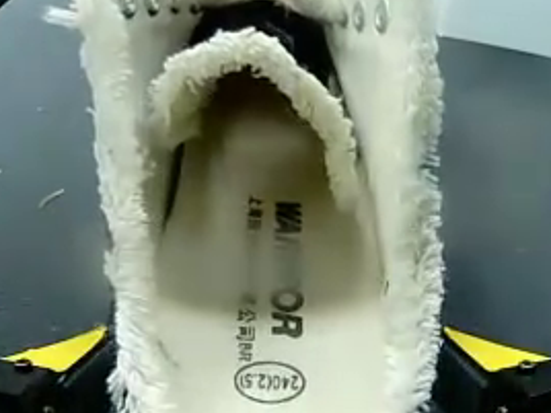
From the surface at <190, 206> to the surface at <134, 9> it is 0.059 m.
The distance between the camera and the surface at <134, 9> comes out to 0.102 m.
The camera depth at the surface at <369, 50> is 0.109 m.
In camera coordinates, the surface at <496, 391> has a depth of 0.071 m.
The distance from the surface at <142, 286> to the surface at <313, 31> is 0.103 m.
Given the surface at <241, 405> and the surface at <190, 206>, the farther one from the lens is the surface at <190, 206>.
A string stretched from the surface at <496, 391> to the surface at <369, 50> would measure 0.088 m.
